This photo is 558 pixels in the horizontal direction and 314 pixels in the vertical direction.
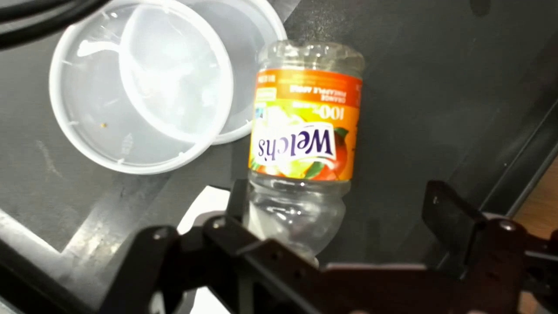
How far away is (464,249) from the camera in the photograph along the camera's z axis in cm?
12.8

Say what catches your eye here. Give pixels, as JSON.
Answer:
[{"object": "orange-labelled clear plastic bottle", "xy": [303, 126]}]

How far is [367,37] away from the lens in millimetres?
232

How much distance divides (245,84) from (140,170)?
3.67 inches

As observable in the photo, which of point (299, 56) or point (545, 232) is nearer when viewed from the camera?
point (299, 56)

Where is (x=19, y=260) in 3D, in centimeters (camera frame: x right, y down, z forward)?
(-19.0, 7.6, 23.4)

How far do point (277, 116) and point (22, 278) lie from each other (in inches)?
8.95

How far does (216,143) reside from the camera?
22.6 cm

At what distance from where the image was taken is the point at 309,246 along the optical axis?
174mm

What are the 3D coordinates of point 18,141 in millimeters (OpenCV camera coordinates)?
(-191, -11, 235)

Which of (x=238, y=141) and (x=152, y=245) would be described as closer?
(x=152, y=245)

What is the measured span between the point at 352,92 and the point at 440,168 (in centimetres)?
11.0

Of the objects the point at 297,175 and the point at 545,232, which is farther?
the point at 545,232

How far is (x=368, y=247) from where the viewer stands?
0.23 m

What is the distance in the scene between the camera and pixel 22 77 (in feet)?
0.77

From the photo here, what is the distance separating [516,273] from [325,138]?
3.83 inches

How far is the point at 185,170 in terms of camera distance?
0.764ft

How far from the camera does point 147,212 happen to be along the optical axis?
9.19 inches
